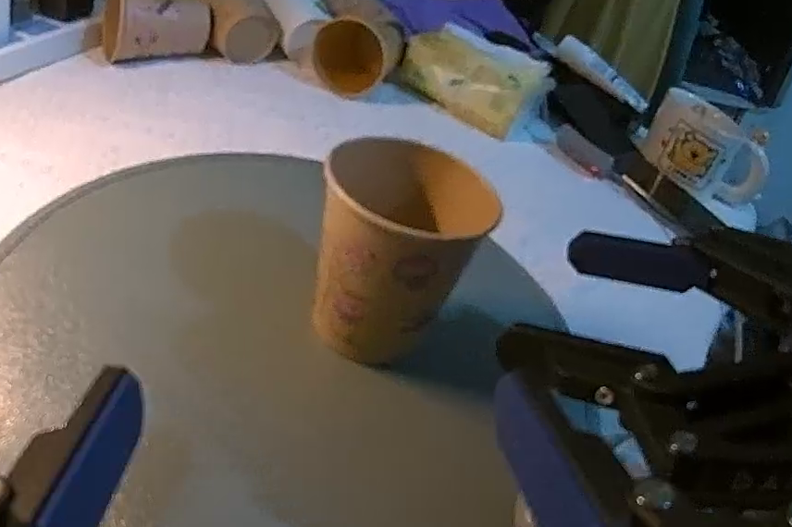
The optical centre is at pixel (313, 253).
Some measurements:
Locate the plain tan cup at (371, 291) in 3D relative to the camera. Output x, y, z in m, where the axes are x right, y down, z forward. (0.022, 0.023, 0.221)
